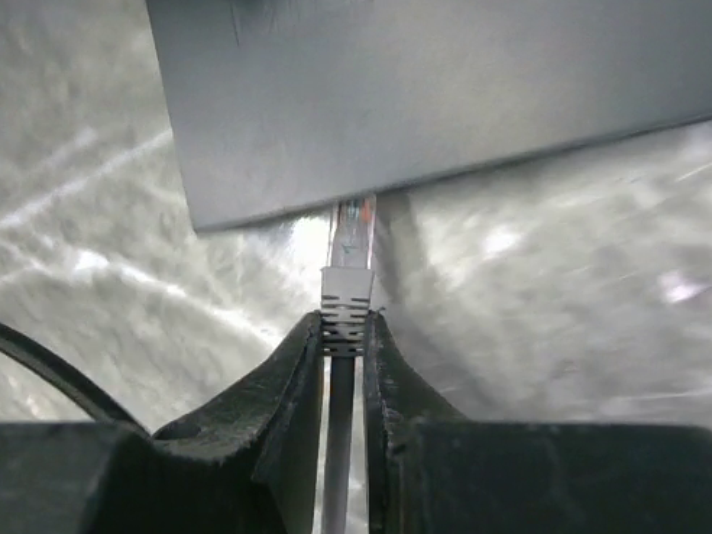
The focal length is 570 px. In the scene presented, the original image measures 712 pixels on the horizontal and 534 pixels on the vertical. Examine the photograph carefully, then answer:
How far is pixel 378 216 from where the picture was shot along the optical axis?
165 mm

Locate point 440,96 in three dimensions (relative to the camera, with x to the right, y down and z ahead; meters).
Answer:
(0.022, -0.044, 0.147)

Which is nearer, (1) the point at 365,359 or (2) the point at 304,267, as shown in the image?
(1) the point at 365,359

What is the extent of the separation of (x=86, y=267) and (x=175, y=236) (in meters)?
0.039

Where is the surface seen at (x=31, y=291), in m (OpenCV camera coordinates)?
(-0.119, 0.009, 0.209)

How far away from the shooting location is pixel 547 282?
15.2 centimetres

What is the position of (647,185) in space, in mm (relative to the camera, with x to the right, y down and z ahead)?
(73, -20, 141)

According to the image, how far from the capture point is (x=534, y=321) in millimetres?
154

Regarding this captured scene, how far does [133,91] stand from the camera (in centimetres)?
18.6

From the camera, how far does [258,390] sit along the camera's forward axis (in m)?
0.092

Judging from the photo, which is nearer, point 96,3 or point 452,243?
point 452,243

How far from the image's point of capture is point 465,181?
156 mm

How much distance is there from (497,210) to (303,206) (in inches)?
2.15

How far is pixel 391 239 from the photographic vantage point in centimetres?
16.4

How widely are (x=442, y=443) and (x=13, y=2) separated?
0.231 meters

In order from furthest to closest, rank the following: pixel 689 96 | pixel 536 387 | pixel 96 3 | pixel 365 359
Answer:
pixel 96 3 → pixel 536 387 → pixel 689 96 → pixel 365 359

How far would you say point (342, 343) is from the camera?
13.6cm

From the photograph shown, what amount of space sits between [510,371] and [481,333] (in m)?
0.013

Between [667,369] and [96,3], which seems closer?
[667,369]

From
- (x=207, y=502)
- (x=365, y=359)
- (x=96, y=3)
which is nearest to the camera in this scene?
(x=207, y=502)

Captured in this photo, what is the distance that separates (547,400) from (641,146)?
0.071m

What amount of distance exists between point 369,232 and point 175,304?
0.241 ft

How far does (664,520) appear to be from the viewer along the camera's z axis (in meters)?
0.031
